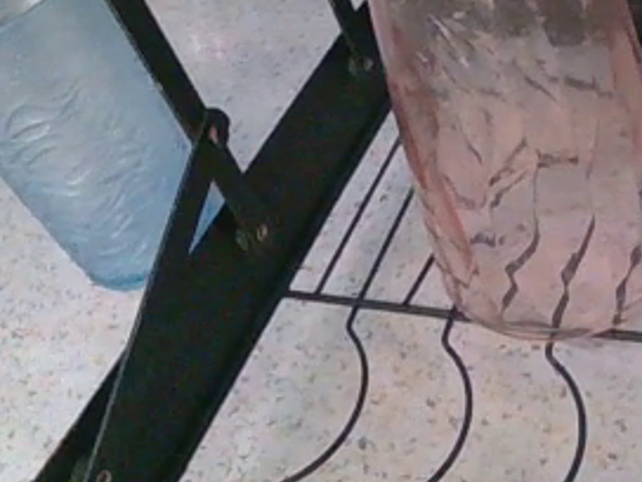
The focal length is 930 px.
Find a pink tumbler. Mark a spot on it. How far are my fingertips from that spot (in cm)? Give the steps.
Where the fingertips would meet: at (387, 454), depth ≈ 9.3 cm
Pink tumbler: at (499, 5), depth ≈ 23.0 cm
Forward = object depth - fingertip depth = 23.0 - 9.3 = 13.7 cm
Right of the fingertips ≈ 3.0 cm
Down from the fingertips ≈ -6.1 cm
Straight-line distance = √(forward² + right² + down²) = √(13.7² + 3.0² + (-6.1)²) = 15.3 cm
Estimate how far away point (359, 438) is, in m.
0.311
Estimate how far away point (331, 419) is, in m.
0.320
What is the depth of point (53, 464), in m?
0.249
